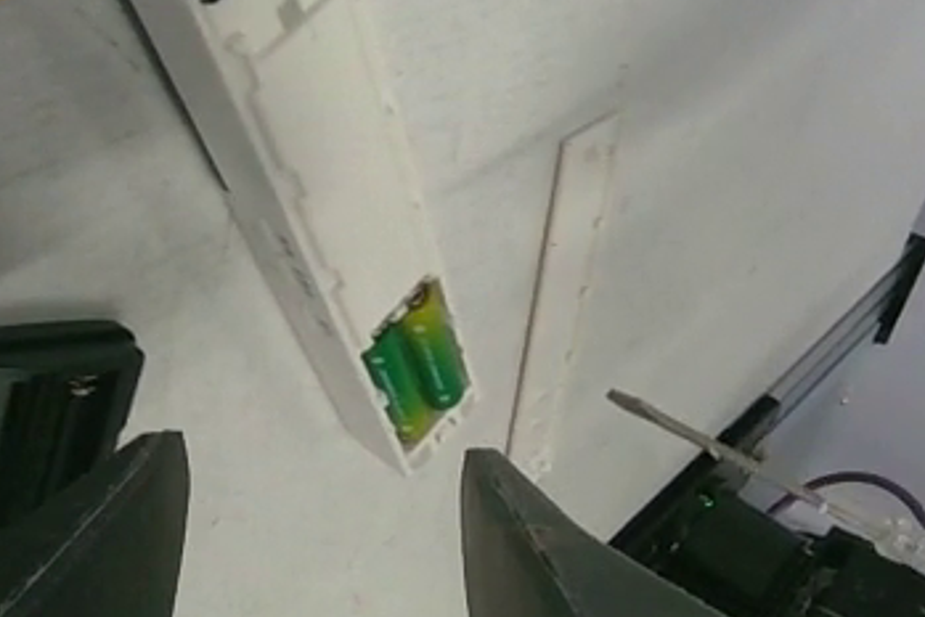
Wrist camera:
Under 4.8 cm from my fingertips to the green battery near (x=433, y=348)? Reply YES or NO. NO
